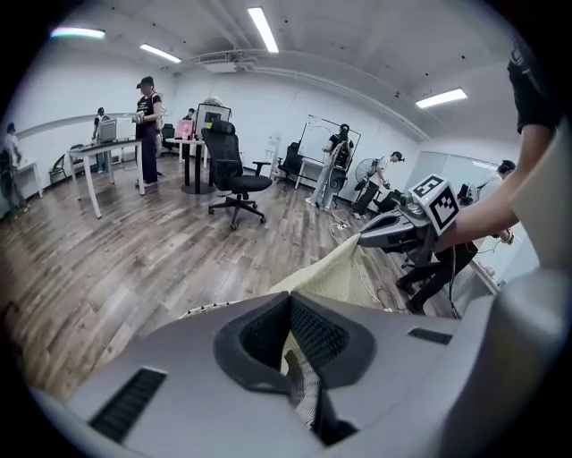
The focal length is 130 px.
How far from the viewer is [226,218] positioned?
1437 mm

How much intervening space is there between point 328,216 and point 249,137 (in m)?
3.049

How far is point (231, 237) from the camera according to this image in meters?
1.210

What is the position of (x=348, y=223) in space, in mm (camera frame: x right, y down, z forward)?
(1159, -107, 2393)

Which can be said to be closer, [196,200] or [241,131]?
[196,200]

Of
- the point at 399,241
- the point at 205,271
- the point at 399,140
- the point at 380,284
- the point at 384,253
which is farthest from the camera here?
the point at 399,140

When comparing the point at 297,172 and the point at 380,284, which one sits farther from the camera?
the point at 297,172

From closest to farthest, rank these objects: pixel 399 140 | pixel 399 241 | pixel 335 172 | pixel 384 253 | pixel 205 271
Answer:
pixel 399 241
pixel 205 271
pixel 384 253
pixel 335 172
pixel 399 140

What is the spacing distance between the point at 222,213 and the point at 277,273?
990mm

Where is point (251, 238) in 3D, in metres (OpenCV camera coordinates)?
(-0.339, 0.093, 1.290)

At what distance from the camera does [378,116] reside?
2594 millimetres

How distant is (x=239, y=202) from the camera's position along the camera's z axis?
4.846 ft

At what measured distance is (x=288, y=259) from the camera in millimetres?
1180

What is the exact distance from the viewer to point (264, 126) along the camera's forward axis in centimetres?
310.8

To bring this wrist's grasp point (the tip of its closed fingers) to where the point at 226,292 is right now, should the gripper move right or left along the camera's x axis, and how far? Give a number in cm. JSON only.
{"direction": "left", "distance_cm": 38.5}

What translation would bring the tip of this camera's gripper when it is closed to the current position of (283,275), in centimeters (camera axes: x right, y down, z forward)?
(-2.8, 30.9, 91.3)

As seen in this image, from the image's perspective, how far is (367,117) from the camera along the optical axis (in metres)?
2.669

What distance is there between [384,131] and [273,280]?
14.922ft

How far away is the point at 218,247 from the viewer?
106.0cm

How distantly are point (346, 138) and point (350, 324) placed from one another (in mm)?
2681

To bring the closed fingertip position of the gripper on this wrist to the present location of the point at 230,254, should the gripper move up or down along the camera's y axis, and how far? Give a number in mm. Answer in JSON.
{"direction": "down", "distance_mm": 155}

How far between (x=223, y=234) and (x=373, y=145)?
4.203m

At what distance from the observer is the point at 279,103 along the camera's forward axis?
2.788 meters

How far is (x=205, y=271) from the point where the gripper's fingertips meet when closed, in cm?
95.6

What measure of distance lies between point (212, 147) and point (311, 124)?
2.218 metres

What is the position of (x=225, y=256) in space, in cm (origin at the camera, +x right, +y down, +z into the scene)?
(-48.3, 21.9, 100.9)

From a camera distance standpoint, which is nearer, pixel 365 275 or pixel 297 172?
pixel 365 275
